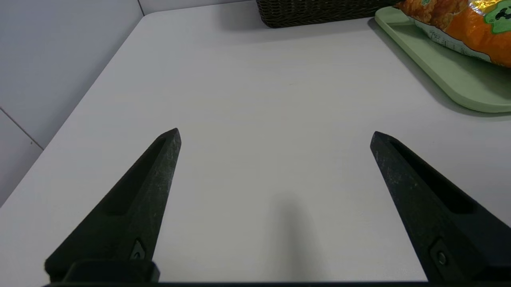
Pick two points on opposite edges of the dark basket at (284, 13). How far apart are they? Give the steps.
Real size ≈ 19.1 cm
Edges: (260, 13), (374, 13)
Size in the image = 374 - 260 = 114 px
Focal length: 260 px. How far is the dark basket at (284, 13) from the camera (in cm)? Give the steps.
Distance from the camera = focal length × real size / size in the image = 260 × 19.1 / 114 = 43.6 cm
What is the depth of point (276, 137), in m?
0.25
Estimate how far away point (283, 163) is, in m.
0.23
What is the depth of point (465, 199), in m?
0.08
